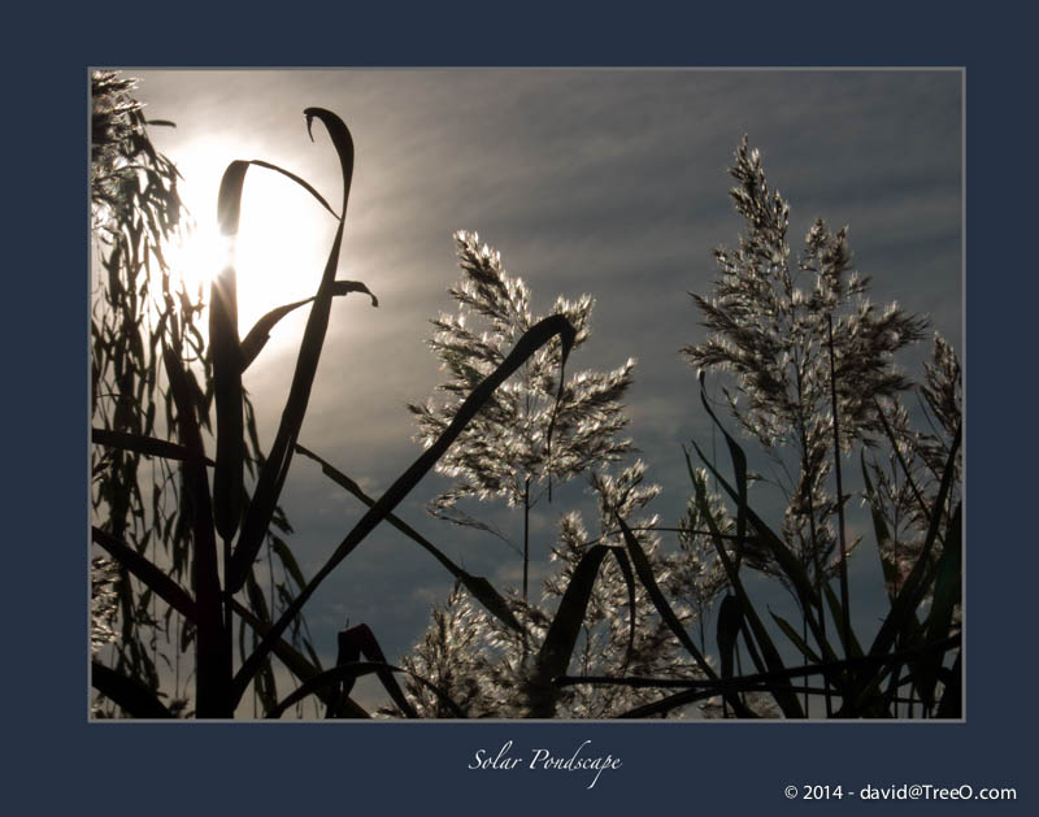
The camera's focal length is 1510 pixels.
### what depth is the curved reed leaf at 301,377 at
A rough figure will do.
The curved reed leaf at 301,377 sits about 120cm away.

